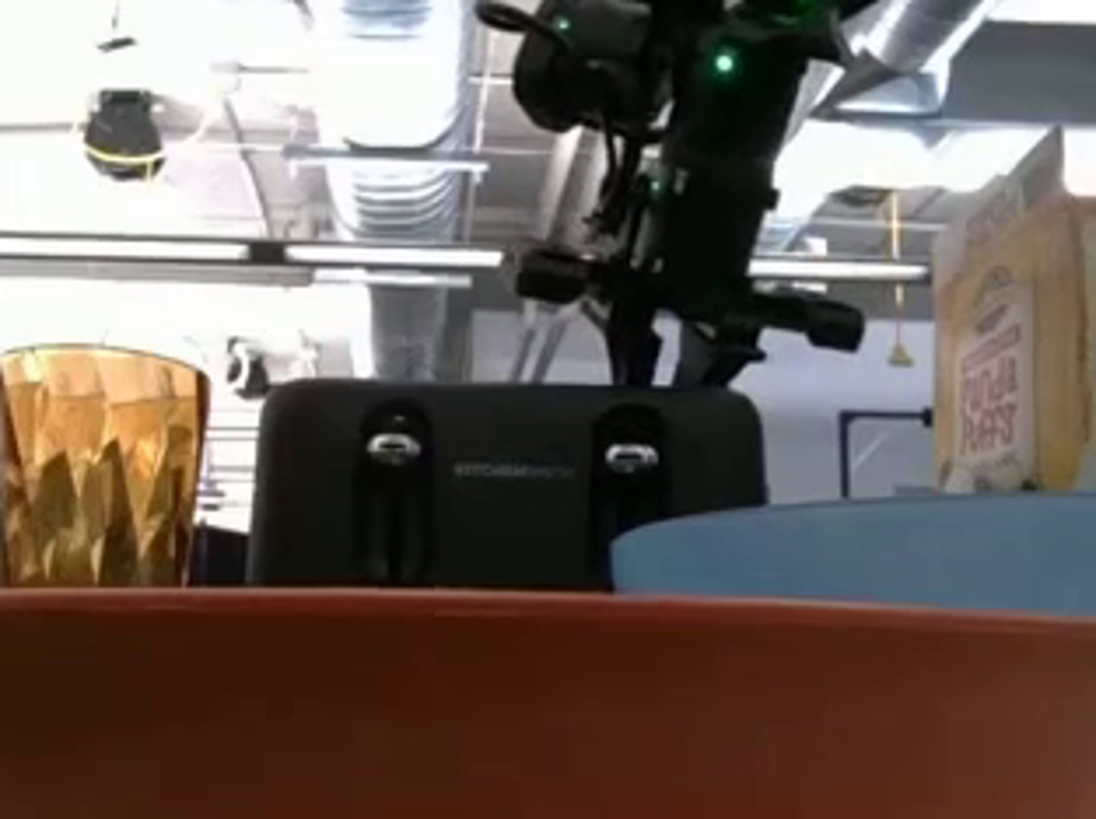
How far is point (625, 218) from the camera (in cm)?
59.9
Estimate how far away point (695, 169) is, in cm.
53.5
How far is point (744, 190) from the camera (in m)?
0.535
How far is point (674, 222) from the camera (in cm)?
54.7
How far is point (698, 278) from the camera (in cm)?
55.0
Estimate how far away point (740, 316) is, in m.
0.587
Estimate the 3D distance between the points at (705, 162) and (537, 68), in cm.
10.0
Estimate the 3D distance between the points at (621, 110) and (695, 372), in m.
0.135
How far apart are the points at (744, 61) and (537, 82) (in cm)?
10.5
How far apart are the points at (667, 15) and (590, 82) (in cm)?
4.6
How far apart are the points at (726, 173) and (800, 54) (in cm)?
5.7
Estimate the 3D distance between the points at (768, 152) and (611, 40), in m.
0.092
